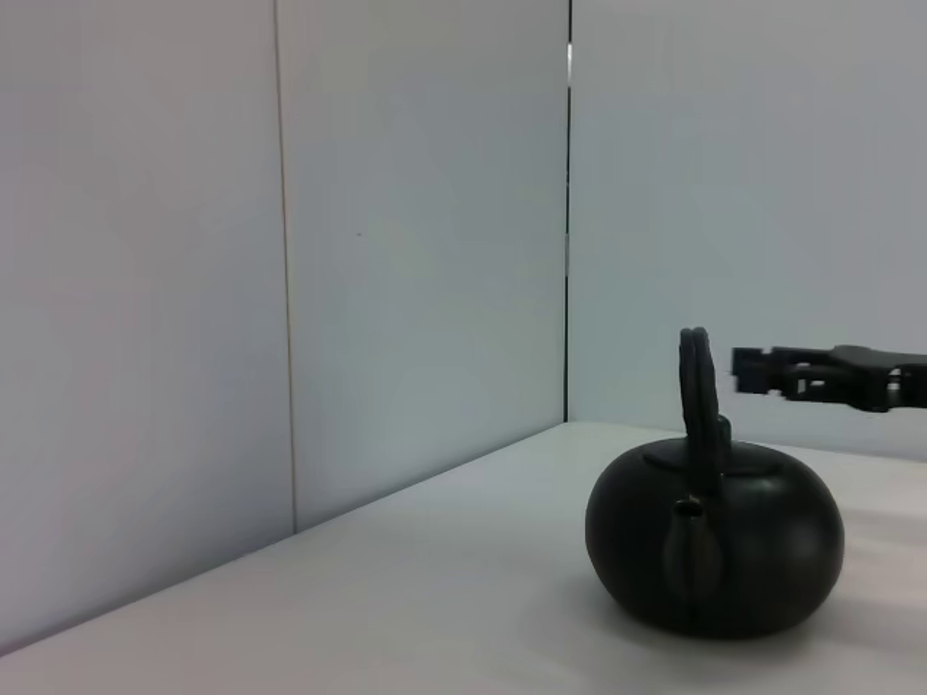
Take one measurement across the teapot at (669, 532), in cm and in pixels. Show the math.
Actual size ≈ 11.4 cm
Endpoints: (604, 584), (775, 450)
Apparent size = sqrt((775 - 604)^2 + (584 - 450)^2) = 217 px
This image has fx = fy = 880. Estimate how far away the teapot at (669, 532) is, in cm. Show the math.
Distance = focal length * actual size / apparent size = 880 * 11.4 / 217 = 46.2 cm
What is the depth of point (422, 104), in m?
0.709
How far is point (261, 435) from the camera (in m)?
0.605
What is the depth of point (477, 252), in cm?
79.8
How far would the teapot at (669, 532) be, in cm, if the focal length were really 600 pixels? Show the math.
Distance = focal length * actual size / apparent size = 600 * 11.4 / 217 = 31.5 cm
